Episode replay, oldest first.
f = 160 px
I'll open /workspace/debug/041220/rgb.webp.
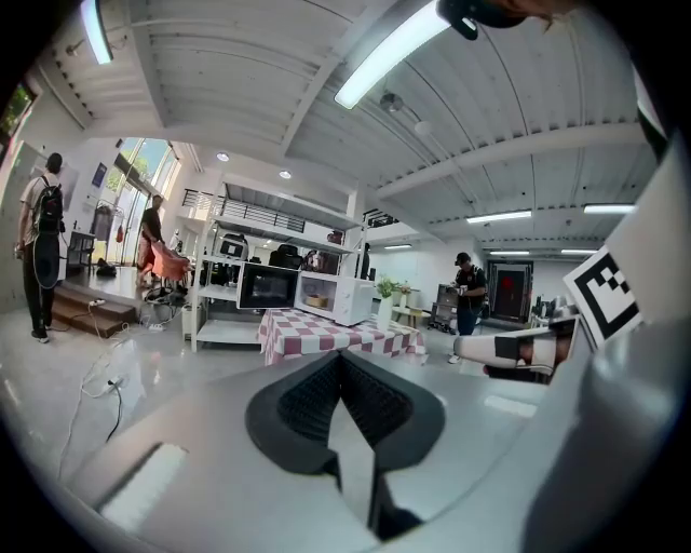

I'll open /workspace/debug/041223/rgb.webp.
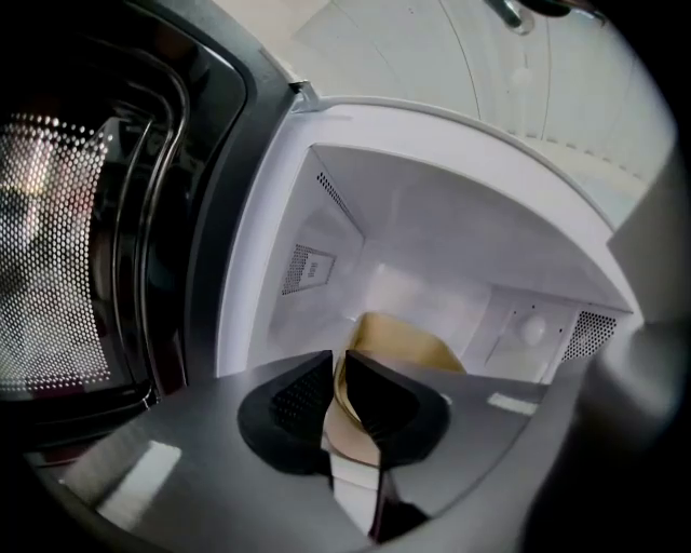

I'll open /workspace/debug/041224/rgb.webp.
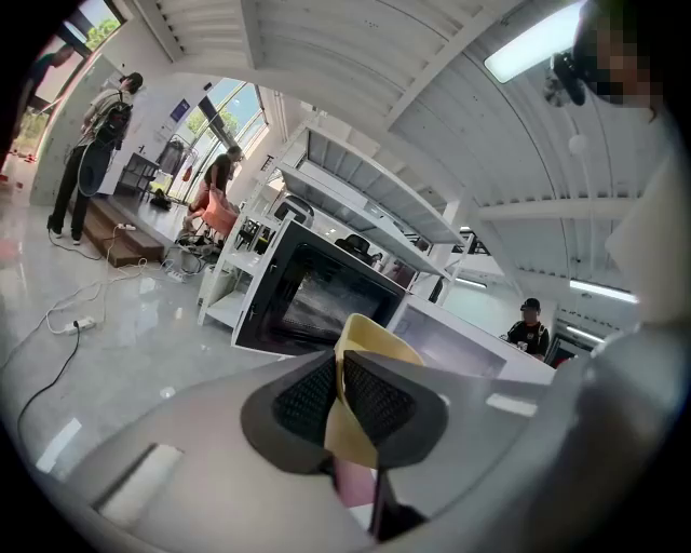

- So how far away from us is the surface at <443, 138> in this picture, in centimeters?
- 145 cm
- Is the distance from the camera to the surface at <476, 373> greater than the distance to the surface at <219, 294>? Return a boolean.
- False
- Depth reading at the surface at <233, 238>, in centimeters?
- 103 cm
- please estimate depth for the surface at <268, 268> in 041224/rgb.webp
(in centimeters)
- 24 cm
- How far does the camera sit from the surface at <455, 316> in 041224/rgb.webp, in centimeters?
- 33 cm
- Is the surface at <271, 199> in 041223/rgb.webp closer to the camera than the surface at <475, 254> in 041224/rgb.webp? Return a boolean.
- True
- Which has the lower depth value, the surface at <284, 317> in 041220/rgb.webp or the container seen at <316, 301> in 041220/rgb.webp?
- The surface at <284, 317> in 041220/rgb.webp
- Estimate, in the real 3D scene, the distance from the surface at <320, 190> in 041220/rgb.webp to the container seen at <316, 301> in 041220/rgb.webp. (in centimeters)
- 425 cm
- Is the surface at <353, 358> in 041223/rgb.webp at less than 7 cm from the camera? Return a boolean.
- False
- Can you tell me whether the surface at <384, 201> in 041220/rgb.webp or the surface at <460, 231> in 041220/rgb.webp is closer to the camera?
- The surface at <384, 201> in 041220/rgb.webp
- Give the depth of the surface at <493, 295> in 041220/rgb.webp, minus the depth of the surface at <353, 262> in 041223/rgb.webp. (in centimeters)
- 422 cm
